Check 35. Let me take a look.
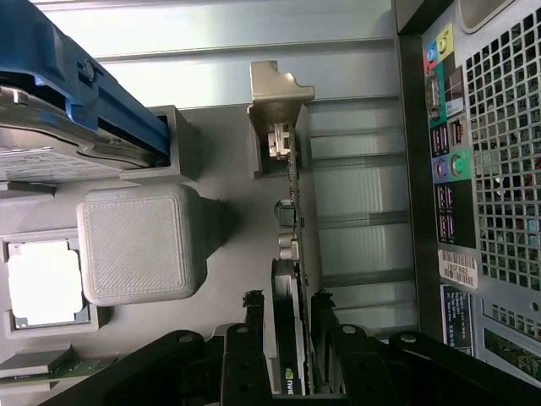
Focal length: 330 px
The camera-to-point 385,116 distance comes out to 0.22 m.
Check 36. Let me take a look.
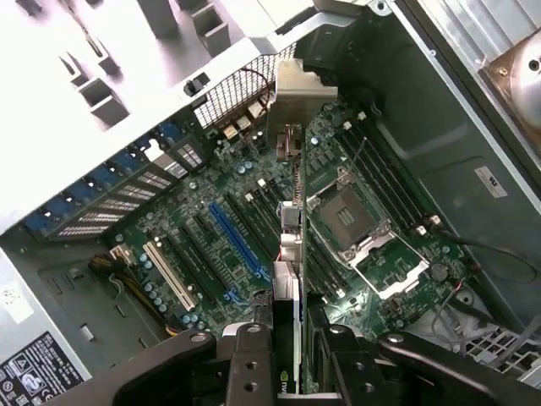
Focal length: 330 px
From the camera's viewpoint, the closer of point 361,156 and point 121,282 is point 121,282.
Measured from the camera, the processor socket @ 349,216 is 0.38 m away.
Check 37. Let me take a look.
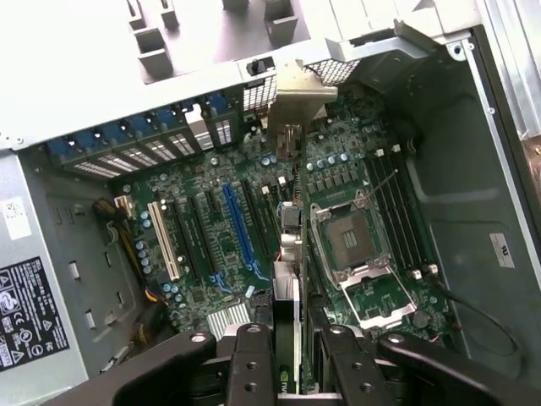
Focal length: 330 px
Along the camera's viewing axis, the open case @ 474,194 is 0.29 m out.
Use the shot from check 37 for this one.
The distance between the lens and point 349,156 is 0.38 m.
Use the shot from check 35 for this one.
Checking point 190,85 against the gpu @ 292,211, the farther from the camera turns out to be point 190,85.
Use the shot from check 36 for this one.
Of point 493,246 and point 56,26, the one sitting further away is point 56,26.
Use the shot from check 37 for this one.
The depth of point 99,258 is 0.29 m.
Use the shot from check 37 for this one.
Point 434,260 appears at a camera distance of 0.38 m.
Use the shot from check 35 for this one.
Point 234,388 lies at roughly 0.07 m from the camera.
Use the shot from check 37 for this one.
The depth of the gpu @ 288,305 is 0.14 m.
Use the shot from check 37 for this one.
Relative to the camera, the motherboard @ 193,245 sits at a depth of 0.37 m.
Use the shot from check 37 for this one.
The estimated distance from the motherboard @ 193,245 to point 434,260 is 0.28 m.
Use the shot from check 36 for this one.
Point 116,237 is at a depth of 0.37 m.
